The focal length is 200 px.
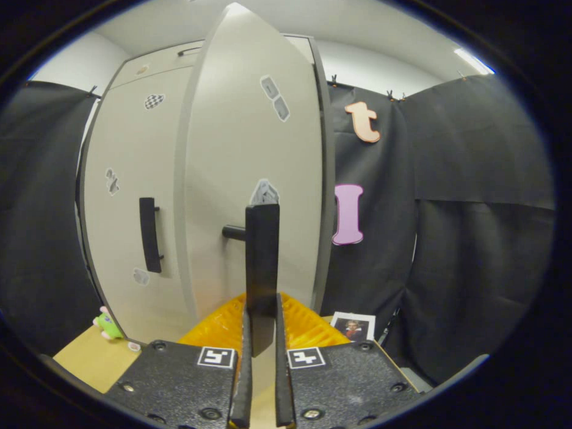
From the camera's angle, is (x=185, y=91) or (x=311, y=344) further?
(x=185, y=91)

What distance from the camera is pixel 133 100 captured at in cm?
25.4

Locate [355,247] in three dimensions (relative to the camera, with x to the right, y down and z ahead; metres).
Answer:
(0.356, 0.185, 0.935)

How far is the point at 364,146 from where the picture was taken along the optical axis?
0.91 m

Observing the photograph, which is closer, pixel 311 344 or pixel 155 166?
pixel 311 344

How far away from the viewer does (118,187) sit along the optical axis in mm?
272

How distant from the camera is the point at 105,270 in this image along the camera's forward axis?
0.28 metres

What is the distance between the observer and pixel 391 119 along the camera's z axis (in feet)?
3.02

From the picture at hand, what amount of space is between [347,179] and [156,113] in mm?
836

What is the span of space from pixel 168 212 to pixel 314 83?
384 mm

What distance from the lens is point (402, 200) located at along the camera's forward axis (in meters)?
0.94

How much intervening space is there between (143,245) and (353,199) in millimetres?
860

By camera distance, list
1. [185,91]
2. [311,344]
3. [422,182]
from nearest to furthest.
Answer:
[311,344]
[185,91]
[422,182]

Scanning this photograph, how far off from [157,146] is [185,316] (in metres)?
0.41

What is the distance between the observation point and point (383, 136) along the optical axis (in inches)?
36.08

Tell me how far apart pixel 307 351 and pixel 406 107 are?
4.614 ft

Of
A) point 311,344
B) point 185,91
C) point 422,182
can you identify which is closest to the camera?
point 311,344

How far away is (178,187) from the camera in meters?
0.30

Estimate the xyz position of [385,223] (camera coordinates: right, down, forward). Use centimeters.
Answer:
(53.1, 5.1, 94.4)

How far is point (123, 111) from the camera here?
25.1 centimetres

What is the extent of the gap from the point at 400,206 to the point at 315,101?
34.80 inches

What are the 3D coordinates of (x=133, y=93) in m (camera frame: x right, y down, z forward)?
(-0.326, -0.320, 0.250)

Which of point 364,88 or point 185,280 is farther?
point 364,88
